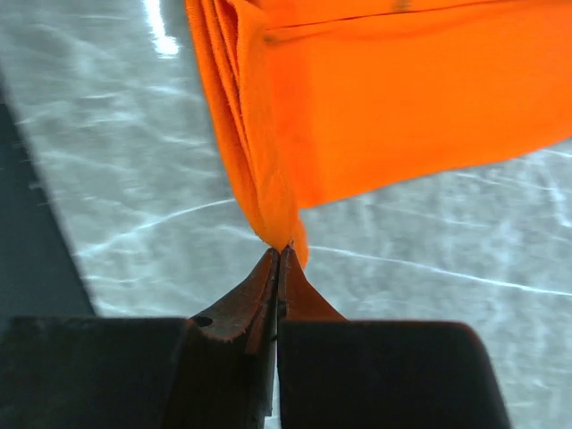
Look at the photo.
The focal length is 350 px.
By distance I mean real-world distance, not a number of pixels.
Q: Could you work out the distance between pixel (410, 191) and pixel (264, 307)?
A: approx 0.184 m
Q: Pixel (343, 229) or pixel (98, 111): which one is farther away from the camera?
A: Pixel (343, 229) is the more distant one.
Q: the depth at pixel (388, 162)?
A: Roughly 0.231 m.
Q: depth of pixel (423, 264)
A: Close to 0.265 m.
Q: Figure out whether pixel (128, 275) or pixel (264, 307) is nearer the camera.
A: Looks like pixel (264, 307).
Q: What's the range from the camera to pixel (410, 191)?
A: Pixel (410, 191) sits about 0.244 m away.
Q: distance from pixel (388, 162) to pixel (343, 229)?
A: Just about 0.056 m.
